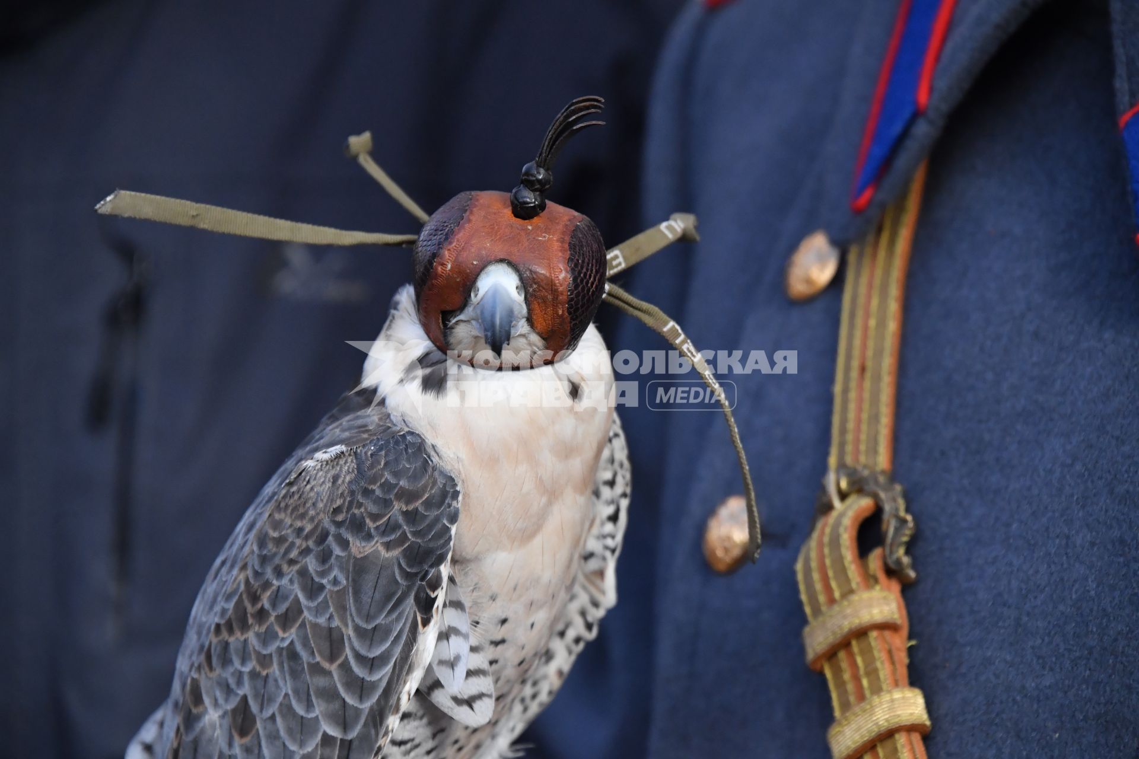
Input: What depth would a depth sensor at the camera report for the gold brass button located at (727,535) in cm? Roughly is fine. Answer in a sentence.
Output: The gold brass button located at (727,535) sits about 36 centimeters away.
